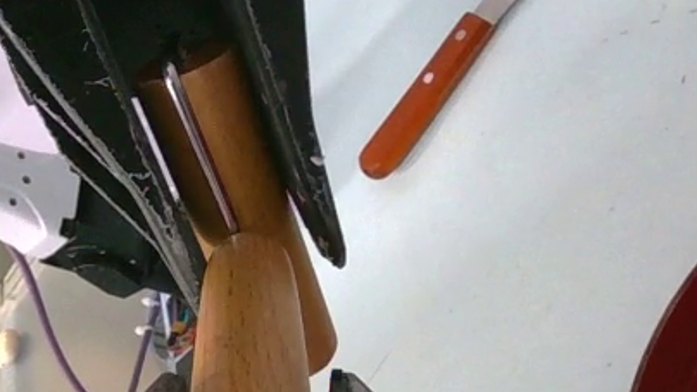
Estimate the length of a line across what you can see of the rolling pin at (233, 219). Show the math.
Actual span: about 2.5 cm
Edges: (195, 233), (287, 201)
Apparent span = sqrt((287 - 195)^2 + (233 - 201)^2) = 97 px
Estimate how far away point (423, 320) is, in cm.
43.6
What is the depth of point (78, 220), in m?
0.514
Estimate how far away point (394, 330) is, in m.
0.452
